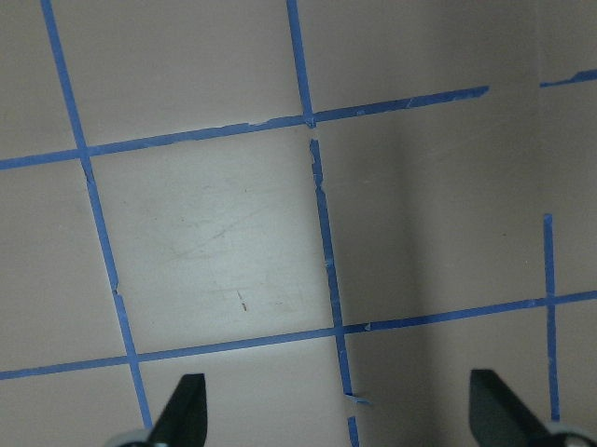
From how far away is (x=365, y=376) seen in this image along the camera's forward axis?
0.507m

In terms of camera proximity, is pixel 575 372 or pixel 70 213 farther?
pixel 575 372

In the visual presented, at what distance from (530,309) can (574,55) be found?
0.274 meters

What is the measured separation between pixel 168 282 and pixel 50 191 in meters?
0.158

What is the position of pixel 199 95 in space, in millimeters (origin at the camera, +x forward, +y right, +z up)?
(443, -104, 133)

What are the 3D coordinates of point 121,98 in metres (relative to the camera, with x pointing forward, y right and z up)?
(0.443, -0.184, 0.130)

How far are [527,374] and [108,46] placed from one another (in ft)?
1.920

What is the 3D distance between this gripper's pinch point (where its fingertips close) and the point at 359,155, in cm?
32.7

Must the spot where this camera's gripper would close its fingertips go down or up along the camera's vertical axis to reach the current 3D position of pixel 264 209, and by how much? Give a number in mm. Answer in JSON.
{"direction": "up", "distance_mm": 75}

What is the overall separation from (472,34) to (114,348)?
51.5 cm

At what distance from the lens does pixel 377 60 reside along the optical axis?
0.436 metres

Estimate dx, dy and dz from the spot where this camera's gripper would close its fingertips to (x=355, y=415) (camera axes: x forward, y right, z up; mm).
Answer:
(358, 53, -171)

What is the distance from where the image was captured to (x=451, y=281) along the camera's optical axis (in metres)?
0.484

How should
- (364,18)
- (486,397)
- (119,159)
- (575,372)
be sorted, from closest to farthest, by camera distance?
(486,397) → (364,18) → (119,159) → (575,372)

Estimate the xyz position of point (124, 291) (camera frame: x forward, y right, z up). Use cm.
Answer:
(48.6, -19.8, -7.4)

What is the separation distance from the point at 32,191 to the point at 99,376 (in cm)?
22.5

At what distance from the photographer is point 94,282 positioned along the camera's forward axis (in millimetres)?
483

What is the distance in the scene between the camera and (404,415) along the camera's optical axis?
0.518 meters

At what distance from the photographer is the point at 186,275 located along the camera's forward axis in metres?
0.482

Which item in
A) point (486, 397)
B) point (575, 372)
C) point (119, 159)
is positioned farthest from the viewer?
point (575, 372)

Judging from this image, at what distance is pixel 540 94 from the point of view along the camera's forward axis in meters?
0.443

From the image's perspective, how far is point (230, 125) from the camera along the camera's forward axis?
44.9 centimetres

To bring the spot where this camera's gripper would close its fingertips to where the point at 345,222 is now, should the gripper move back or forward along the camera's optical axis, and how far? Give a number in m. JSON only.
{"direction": "forward", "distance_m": 0.310}

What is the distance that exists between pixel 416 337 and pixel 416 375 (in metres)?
0.048

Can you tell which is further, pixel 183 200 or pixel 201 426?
pixel 183 200

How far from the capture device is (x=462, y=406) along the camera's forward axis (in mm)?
515

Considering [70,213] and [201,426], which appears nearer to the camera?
[201,426]
